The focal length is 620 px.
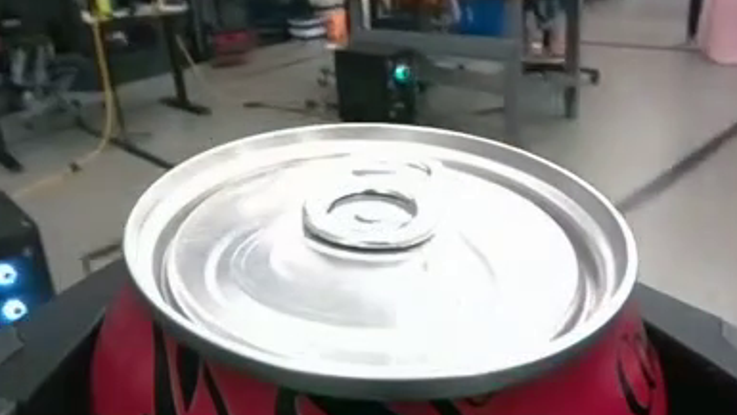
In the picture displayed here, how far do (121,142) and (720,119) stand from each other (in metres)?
3.288

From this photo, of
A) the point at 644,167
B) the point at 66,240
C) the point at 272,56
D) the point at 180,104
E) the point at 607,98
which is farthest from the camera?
the point at 272,56

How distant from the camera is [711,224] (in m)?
2.380

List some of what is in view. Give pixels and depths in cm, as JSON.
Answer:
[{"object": "red-and-black can", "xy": [381, 312], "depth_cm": 6.5}]

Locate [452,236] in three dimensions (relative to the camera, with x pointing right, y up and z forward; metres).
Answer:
(0.010, -0.003, 0.076)

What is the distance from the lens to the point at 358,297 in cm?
6.6

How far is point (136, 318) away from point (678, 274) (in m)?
2.314

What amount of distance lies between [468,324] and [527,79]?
144.82 inches

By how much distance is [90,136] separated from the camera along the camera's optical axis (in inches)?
148.55

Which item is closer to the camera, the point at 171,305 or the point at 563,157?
the point at 171,305

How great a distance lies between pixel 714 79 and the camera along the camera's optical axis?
12.417 ft

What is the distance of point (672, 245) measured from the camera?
7.504 feet

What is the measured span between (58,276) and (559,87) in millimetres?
2734

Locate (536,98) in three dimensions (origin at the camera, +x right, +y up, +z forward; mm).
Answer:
(924, 611, 3539)

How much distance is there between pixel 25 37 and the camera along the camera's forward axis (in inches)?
133.61

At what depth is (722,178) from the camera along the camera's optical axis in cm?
268.6

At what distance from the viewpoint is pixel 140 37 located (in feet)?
13.316
